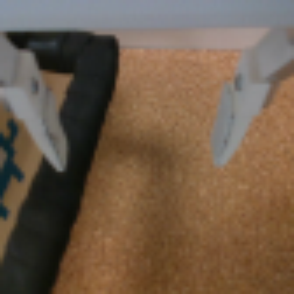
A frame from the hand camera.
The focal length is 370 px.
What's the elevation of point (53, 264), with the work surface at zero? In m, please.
Approximately 0.150 m.
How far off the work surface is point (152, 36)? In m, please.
Approximately 0.023 m.
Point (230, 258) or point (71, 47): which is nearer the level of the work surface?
Point (230, 258).
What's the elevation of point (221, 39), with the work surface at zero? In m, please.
Approximately 0.020 m.
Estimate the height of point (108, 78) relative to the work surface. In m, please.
Approximately 0.155 m.
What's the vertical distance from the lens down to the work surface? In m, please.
Approximately 0.342 m.
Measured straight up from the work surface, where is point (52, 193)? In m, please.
Approximately 0.162 m.
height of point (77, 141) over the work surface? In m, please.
Approximately 0.161 m.
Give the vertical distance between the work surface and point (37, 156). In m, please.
Approximately 0.082 m.
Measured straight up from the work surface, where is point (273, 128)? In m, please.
Approximately 0.000 m.
